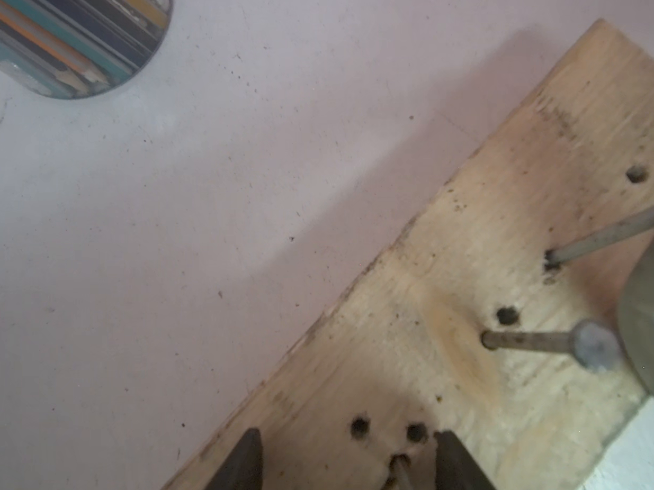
[INFO] distance from fingertips to the board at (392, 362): 1 inch
